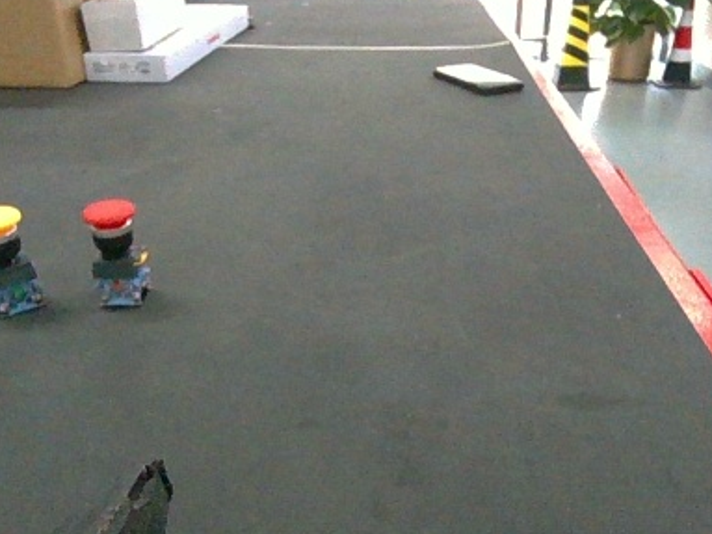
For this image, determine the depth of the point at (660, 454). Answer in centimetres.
Its depth is about 42.6 cm.

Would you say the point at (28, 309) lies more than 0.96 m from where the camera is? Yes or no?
no

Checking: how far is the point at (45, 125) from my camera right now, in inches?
I'd say 41.6 in.

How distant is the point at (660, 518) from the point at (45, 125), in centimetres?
Looks like 95.1 cm.

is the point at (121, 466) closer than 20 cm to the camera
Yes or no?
no

